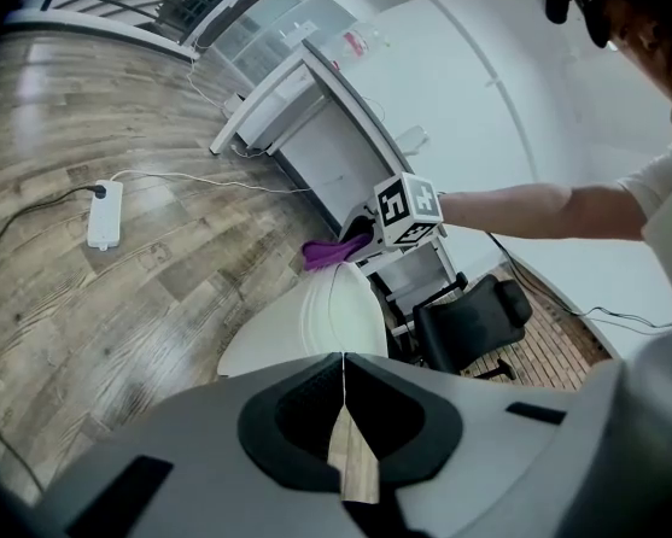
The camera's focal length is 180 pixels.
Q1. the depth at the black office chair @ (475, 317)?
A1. Estimated at 104.3 centimetres.

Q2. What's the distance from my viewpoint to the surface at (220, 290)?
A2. The surface at (220, 290) sits about 55.0 centimetres away.

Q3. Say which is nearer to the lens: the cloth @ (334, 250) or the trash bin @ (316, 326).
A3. The trash bin is closest.

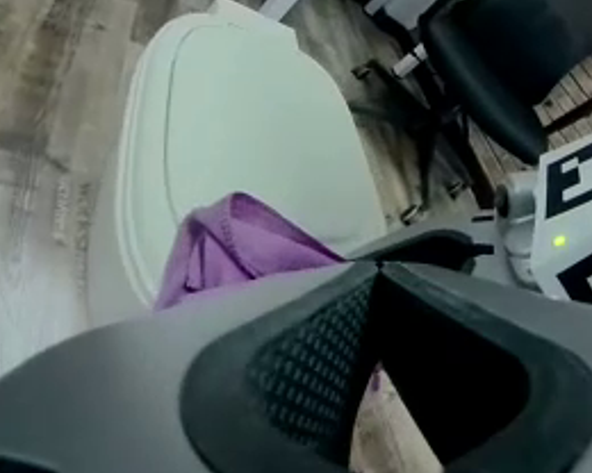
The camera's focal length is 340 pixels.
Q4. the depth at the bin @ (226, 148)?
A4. Estimated at 23.9 centimetres.

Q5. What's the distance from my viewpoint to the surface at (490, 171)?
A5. The surface at (490, 171) sits about 134.1 centimetres away.

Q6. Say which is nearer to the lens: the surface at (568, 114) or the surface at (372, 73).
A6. The surface at (568, 114) is closest.

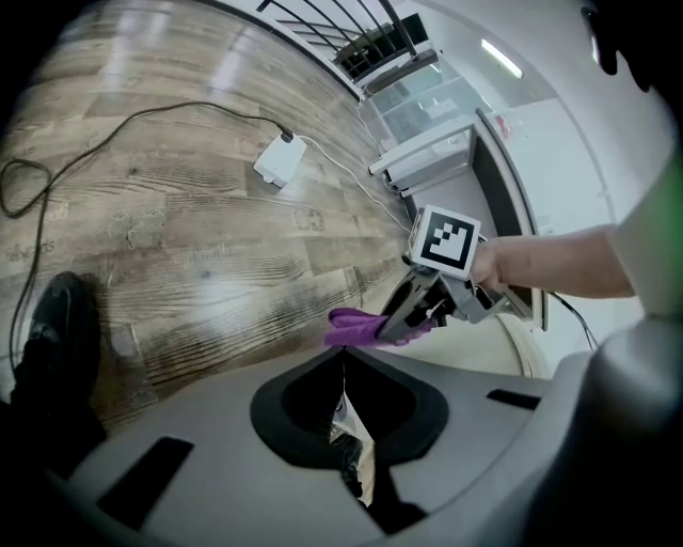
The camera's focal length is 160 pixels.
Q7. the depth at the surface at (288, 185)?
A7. Estimated at 39.6 centimetres.

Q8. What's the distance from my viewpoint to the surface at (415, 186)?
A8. The surface at (415, 186) sits about 139.5 centimetres away.

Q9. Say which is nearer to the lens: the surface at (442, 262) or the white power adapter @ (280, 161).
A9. The surface at (442, 262) is closest.

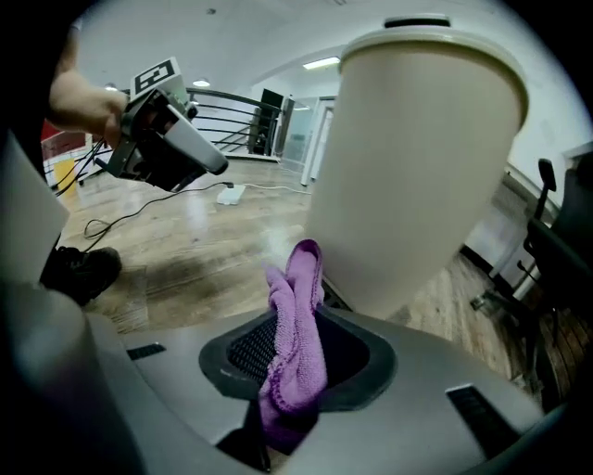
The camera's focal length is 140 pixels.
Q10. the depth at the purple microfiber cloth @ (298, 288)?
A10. Estimated at 10.9 centimetres.

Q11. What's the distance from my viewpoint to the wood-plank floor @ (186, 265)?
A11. The wood-plank floor @ (186, 265) sits about 25.9 centimetres away.

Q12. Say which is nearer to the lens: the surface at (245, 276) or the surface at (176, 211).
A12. The surface at (245, 276) is closest.

